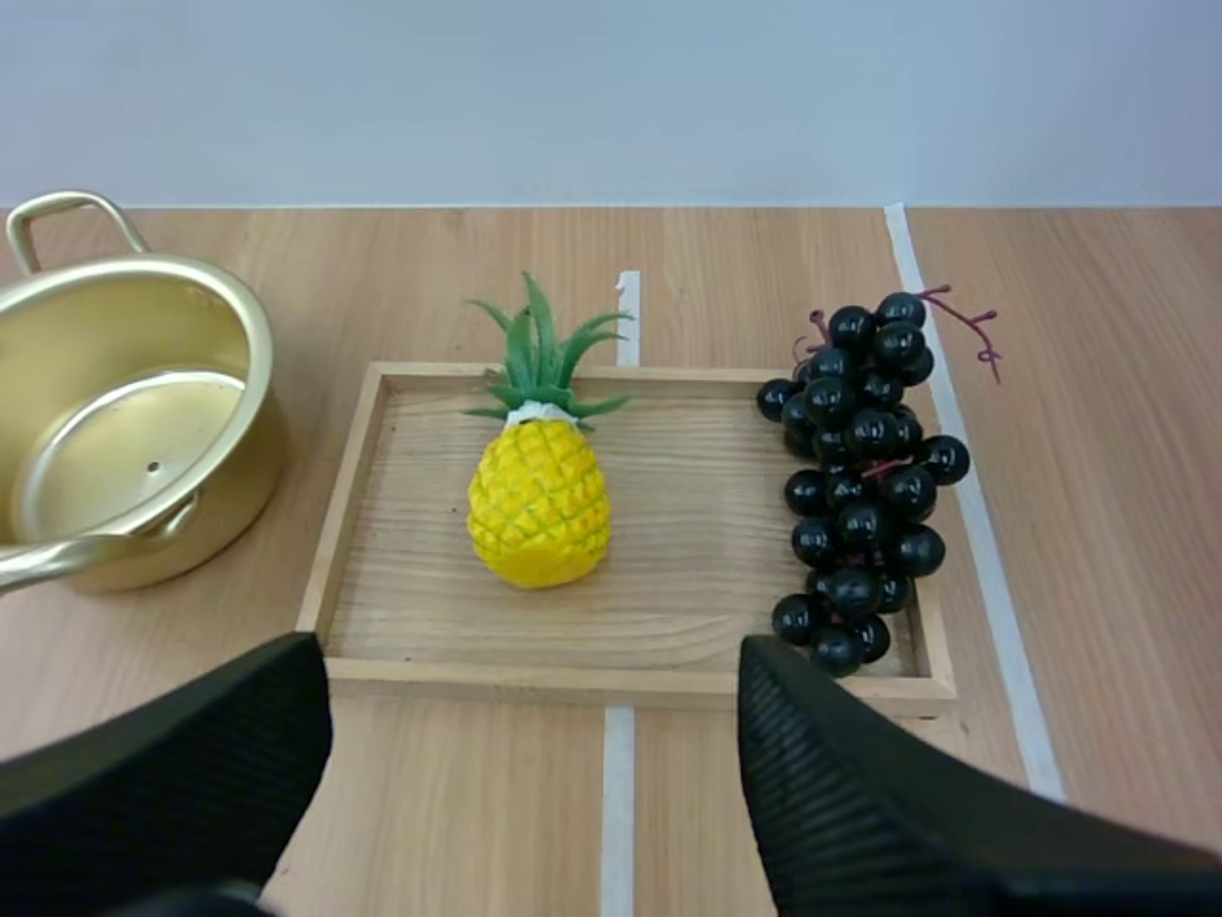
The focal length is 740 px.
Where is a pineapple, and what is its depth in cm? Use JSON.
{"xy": [541, 511], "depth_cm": 28.0}
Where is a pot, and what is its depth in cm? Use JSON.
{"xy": [142, 438], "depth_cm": 37.4}
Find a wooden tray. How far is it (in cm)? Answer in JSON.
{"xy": [409, 616], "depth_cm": 31.8}
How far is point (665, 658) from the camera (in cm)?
30.7
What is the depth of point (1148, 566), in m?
0.33
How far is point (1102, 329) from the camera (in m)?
0.40
